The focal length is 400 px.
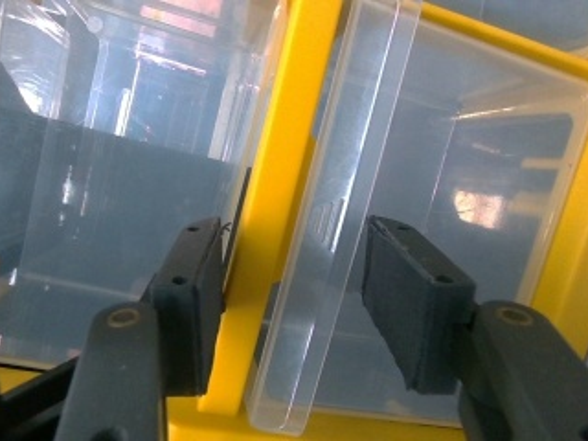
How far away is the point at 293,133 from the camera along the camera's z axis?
10.2 centimetres

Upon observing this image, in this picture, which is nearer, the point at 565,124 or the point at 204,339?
the point at 204,339

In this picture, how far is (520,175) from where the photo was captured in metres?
0.129

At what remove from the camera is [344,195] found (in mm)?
103

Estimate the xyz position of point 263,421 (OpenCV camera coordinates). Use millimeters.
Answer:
(-8, 54, 107)

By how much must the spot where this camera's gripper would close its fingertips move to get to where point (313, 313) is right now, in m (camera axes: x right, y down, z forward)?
(0.004, 0.017, -0.008)

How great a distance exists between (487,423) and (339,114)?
7.3 cm

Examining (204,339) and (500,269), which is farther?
(500,269)

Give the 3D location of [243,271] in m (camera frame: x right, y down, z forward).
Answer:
(-0.013, 0.013, 0.105)

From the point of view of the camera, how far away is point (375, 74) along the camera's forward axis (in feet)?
0.328

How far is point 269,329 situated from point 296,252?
0.073 ft

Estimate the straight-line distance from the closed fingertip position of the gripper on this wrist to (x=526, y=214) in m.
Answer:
0.073

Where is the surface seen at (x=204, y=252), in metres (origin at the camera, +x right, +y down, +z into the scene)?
(-0.018, 0.007, 0.081)

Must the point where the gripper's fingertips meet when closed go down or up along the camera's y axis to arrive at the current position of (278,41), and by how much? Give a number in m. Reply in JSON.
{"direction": "up", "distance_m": 0.055}

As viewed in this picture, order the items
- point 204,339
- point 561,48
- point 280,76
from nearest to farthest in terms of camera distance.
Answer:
1. point 204,339
2. point 280,76
3. point 561,48

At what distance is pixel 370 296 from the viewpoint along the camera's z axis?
0.101 m

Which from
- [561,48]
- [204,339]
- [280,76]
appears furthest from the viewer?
[561,48]

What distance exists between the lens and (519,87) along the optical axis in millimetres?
124

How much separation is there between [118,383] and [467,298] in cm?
5.9

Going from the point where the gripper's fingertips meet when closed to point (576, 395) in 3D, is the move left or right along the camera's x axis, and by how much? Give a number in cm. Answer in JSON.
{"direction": "right", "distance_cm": 3.5}

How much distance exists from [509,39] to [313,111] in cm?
6.0

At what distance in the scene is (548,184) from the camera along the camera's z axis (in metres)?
0.127

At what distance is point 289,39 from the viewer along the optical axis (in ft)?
0.326

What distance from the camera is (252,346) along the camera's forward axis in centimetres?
10.7

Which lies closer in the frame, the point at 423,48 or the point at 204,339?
the point at 204,339

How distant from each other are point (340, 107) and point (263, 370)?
7.3 cm

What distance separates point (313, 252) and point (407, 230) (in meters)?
0.024
